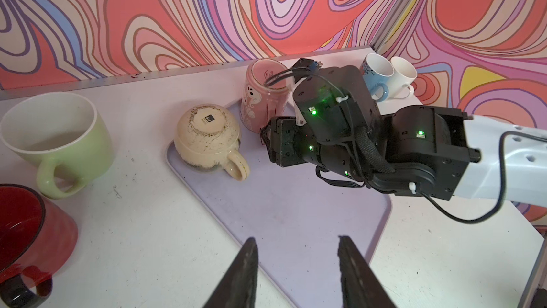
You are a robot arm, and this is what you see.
Input: If someone meant to list the green mug located at (54, 129) and the pink ghost-patterned mug located at (263, 102) from left to right but mistakenly went right to left, which would they name first, the pink ghost-patterned mug located at (263, 102) or the green mug located at (54, 129)?
(A) the green mug
(B) the pink ghost-patterned mug
Output: B
Input: Counting items across the picture from one side, which side, left or right, should you count from for the pink ghost-patterned mug located at (263, 102) to be counted before the green mug located at (54, 129)?
(A) right
(B) left
Output: A
